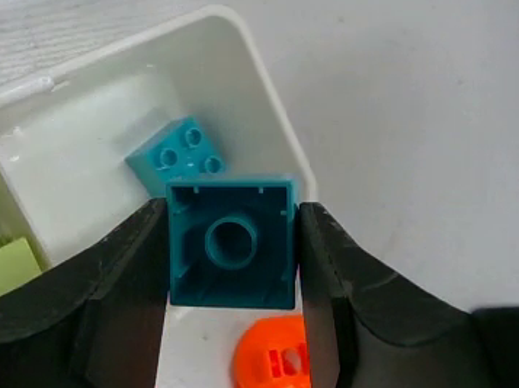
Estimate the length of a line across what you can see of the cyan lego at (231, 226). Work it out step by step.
Real size ≈ 3.1 cm
Edge pixels: (230, 181), (233, 307)
Size in the image = sqrt((233 - 230)^2 + (307 - 181)^2) = 126 px
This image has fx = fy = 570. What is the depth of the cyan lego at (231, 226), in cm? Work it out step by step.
Distance = focal length * real size / size in the image = 570 * 3.1 / 126 = 14.0 cm
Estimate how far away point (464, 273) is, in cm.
40.6
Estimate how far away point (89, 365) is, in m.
0.072
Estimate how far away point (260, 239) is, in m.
0.140
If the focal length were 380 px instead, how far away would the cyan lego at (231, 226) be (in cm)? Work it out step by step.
Distance = focal length * real size / size in the image = 380 * 3.1 / 126 = 9.3 cm
